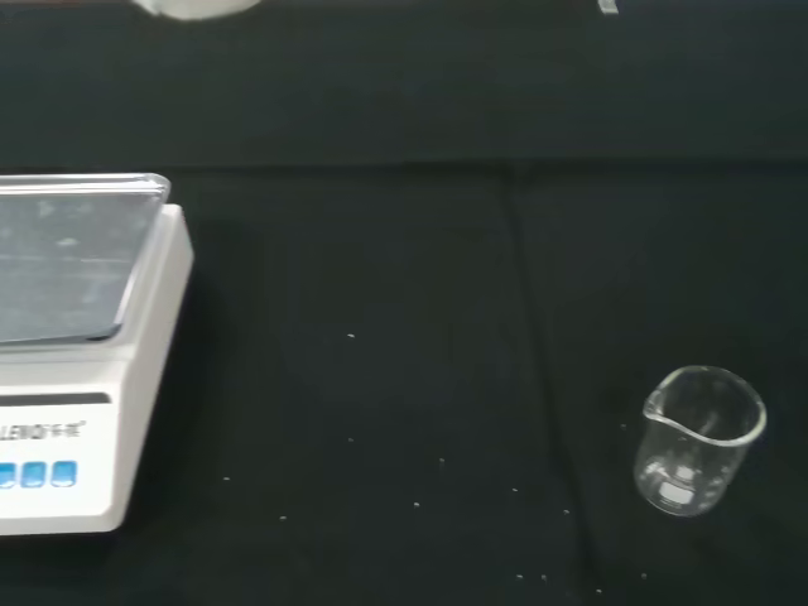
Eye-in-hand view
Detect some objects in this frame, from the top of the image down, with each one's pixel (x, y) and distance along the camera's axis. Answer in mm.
1. white digital scale: [95, 269], 473 mm
2. white object: [75, 417], 422 mm
3. clear glass beaker: [703, 422], 438 mm
4. white object: [669, 491], 435 mm

